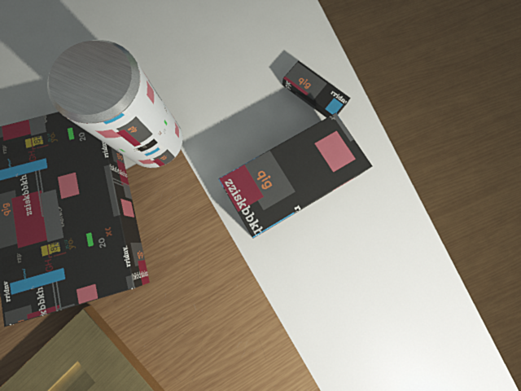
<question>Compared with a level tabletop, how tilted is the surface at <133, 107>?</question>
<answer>90 deg</answer>
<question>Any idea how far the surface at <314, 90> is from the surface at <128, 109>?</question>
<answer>20cm</answer>
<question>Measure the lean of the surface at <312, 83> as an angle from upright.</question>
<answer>90 deg</answer>
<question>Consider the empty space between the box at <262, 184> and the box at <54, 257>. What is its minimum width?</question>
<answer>10cm</answer>
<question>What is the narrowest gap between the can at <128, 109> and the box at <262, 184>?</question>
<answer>6cm</answer>
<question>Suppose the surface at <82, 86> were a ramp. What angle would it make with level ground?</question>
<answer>0 deg</answer>
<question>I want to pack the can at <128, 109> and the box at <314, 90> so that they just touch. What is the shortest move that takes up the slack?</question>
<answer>13cm</answer>
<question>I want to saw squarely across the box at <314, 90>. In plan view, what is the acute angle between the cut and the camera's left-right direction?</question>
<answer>56 deg</answer>
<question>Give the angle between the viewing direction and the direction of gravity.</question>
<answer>10 deg</answer>
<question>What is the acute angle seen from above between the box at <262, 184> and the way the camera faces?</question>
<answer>55 deg</answer>
